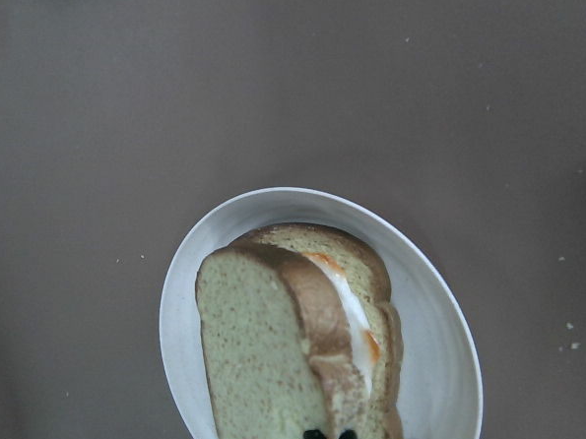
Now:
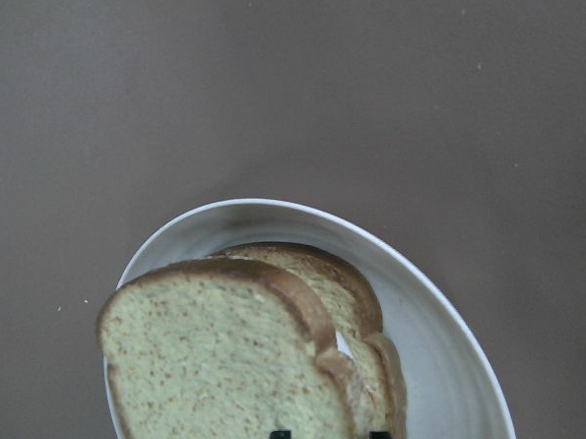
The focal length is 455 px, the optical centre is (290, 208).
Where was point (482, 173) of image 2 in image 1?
[481, 187]
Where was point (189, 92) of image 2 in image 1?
[253, 95]
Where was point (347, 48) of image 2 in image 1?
[387, 77]
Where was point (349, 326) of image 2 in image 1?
[365, 293]
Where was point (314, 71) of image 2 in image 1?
[358, 91]
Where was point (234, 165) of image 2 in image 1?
[284, 158]
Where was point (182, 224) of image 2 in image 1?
[240, 202]
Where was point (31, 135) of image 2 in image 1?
[110, 113]
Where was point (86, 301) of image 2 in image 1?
[143, 256]
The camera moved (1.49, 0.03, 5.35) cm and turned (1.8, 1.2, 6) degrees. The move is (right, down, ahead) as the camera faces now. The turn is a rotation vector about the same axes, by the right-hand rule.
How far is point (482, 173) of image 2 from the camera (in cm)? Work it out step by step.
In image 1: (481, 187)
Lens distortion: small
Corrected for the turn = (481, 187) rotated by (-1.8, -1.2, -6) degrees = (467, 182)
Disparity in x = 467 − 482 = -15 px
Pixels from centre = 467 − 290 = 177 px
Depth = (focal length × move right − pixels from centre × move ahead) ÷ disparity = (455 × 1.49 − 177 × 5.35) ÷ (-15) = (677.95 − 946.95) ÷ (-15) = -269 ÷ (-15) = 17.9 cm
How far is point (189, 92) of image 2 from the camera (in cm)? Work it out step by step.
In image 1: (253, 95)
Lens distortion: small
Corrected for the turn = (253, 95) rotated by (-1.8, -1.2, -6) degrees = (233, 115)
Disparity in x = 233 − 189 = 44 px
Pixels from centre = 233 − 290 = -57 px
Depth = (focal length × move right − pixels from centre × move ahead) ÷ disparity = (455 × 1.49 − (-57) × 5.35) ÷ 44 = (677.95 − (-304.95)) ÷ 44 = 982.9 ÷ 44 = 22.3 cm
